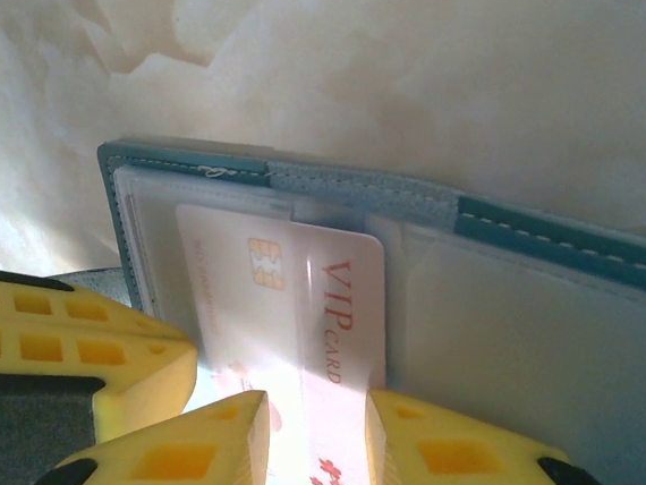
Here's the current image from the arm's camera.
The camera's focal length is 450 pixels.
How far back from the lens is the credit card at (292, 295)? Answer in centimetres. The camera is separated from the credit card at (292, 295) by 10 cm.
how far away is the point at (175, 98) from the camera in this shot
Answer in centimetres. The depth of the point at (175, 98) is 10 cm.
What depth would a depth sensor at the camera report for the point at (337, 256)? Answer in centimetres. The point at (337, 256) has a depth from the camera of 9 cm.
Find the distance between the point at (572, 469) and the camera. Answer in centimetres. The point at (572, 469) is at a depth of 6 cm.
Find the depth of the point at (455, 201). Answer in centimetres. The distance between the lens and the point at (455, 201) is 8 cm.
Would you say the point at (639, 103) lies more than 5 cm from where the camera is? Yep.
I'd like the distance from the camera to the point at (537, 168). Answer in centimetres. As far as I can tell, the point at (537, 168) is 7 cm from the camera.
